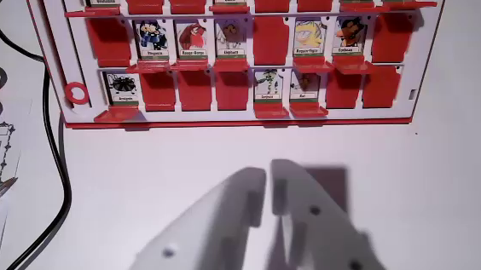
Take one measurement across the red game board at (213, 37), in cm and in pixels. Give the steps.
Physical size ≈ 31.4 cm
Opposite edges: (38, 37), (434, 37)
Size in the image = 434 - 38 = 396 px
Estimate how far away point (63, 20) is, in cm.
23.0
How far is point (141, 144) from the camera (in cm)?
27.5
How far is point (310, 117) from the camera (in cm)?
26.2
